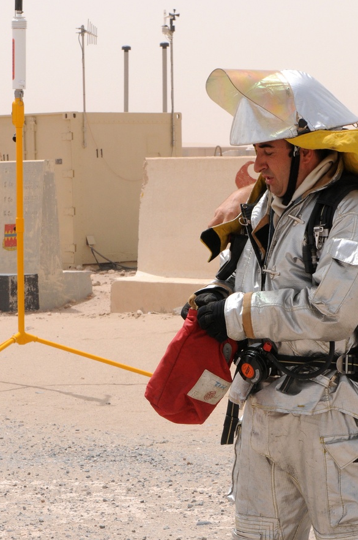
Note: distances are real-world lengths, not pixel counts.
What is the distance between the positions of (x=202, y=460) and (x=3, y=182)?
25.1 feet

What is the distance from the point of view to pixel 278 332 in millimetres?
2834

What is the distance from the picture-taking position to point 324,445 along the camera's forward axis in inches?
112

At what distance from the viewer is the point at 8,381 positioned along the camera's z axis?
27.1 feet

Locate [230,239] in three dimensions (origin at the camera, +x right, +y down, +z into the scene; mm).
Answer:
(169, -99, 3316)

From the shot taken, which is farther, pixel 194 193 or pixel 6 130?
pixel 6 130

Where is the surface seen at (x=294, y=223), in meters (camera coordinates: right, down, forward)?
(0.34, -0.14, 2.96)

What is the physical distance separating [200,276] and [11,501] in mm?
6604

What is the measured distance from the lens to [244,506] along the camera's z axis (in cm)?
305

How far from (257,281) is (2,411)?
4592 millimetres

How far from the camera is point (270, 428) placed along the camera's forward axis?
9.72 feet

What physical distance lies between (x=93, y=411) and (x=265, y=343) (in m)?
4.44

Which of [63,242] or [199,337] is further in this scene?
[63,242]

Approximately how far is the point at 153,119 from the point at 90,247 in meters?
2.63

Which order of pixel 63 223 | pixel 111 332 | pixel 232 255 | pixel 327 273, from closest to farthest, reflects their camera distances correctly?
pixel 327 273 < pixel 232 255 < pixel 111 332 < pixel 63 223

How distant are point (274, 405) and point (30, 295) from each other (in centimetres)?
959

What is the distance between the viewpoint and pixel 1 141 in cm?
1863

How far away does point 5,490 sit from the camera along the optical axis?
5408 mm

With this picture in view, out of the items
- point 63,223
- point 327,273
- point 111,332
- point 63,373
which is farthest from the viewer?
point 63,223

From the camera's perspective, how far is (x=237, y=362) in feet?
10.0

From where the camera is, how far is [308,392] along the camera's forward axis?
9.42 feet

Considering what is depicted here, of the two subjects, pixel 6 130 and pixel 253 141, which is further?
pixel 6 130

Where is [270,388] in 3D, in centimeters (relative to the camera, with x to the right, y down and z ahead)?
(27, 35, 297)
